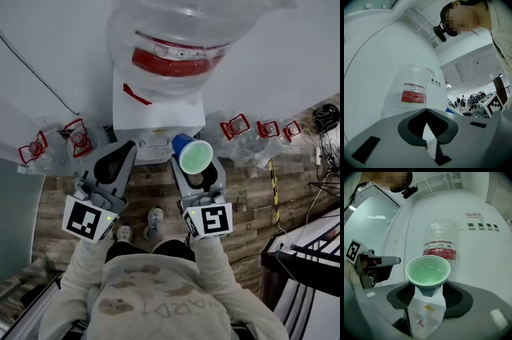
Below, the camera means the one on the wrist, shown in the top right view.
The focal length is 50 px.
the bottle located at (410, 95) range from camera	246 millimeters.
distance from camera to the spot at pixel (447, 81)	4773 millimeters.
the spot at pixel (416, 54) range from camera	813 millimeters.
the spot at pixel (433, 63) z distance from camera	1284 millimeters.
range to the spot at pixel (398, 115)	66 millimeters.
